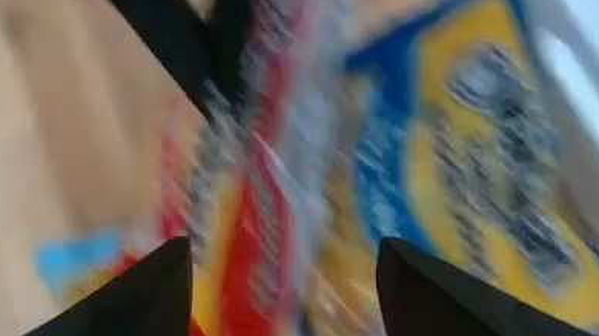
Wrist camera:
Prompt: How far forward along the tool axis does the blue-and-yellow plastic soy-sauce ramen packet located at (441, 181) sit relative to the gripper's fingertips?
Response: It's 6.7 cm.

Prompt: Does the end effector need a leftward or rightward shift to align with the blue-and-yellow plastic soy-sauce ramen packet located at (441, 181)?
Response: Right for the blue-and-yellow plastic soy-sauce ramen packet located at (441, 181).

